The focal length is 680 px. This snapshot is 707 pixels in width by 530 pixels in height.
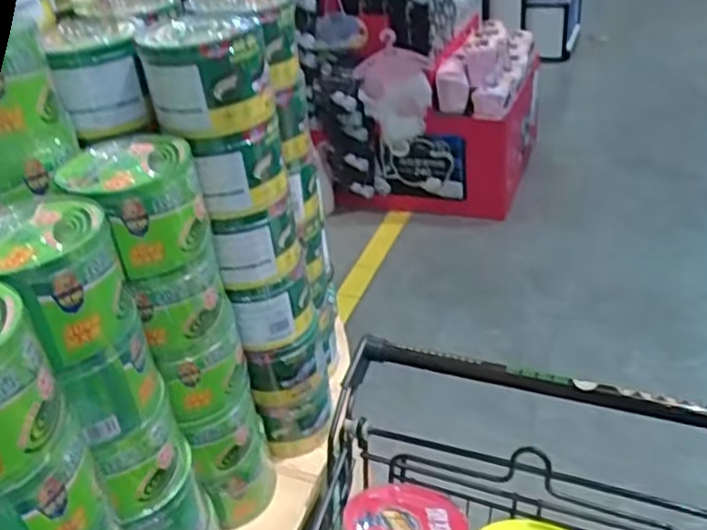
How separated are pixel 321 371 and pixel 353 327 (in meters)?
1.678

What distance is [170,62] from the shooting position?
2.252 feet

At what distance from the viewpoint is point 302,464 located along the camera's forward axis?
1026 millimetres

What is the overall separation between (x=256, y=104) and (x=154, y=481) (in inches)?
16.18

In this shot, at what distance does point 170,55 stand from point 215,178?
0.142 m

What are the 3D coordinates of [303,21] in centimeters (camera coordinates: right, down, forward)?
(-18.3, -89.3, 249.1)

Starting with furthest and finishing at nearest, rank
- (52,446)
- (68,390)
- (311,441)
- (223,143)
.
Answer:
1. (311,441)
2. (223,143)
3. (68,390)
4. (52,446)

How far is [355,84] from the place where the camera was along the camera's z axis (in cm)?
270.1

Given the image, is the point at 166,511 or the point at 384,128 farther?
the point at 384,128

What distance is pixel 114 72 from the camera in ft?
2.422

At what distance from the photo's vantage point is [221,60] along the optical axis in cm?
68.6

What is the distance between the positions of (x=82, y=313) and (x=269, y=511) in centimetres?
50.7

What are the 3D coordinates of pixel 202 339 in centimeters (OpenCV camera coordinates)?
(-17.3, 8.5, 77.8)

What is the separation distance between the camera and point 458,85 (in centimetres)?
264.5

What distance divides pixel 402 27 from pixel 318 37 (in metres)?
0.316

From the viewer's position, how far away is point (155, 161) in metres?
0.679

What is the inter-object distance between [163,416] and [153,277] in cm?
15.1

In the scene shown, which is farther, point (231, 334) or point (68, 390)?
point (231, 334)

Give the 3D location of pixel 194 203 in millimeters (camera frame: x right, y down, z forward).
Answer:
(-161, -62, 687)

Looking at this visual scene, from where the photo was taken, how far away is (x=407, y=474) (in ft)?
2.748

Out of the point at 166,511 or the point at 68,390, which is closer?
the point at 68,390

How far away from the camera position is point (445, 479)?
32.19 inches

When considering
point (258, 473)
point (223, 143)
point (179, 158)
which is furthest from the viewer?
point (258, 473)
